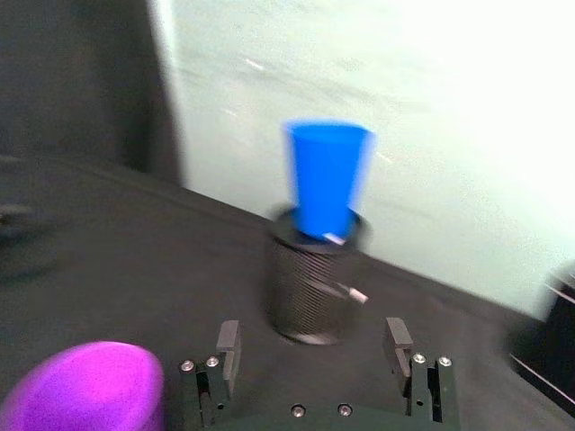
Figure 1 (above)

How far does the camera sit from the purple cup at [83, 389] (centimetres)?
19.6
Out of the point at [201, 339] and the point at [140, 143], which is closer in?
point at [201, 339]
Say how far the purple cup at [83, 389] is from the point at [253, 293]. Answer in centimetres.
18.8
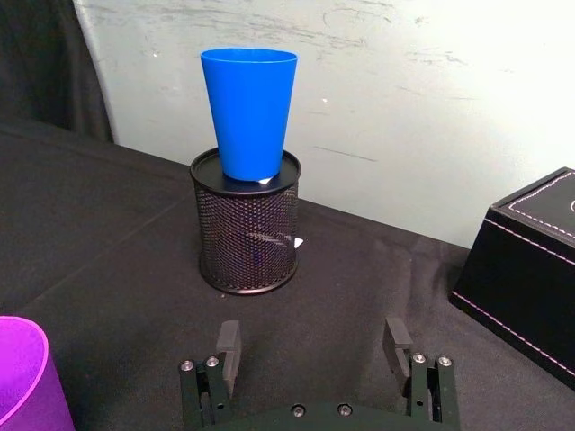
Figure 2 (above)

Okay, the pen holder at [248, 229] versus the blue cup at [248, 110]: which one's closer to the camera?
blue cup
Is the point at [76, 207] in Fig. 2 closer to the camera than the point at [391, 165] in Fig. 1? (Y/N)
Y
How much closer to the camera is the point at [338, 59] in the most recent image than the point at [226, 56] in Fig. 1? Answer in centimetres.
22.3
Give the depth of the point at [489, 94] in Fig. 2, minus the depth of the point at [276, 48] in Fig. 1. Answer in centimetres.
-21.3
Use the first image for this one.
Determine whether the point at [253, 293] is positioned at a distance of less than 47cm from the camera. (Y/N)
Y
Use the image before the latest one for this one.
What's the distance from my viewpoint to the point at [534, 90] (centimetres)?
48.7
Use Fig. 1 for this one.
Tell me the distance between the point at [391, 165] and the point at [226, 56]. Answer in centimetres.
45.1
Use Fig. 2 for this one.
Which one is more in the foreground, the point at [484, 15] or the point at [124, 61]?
point at [484, 15]
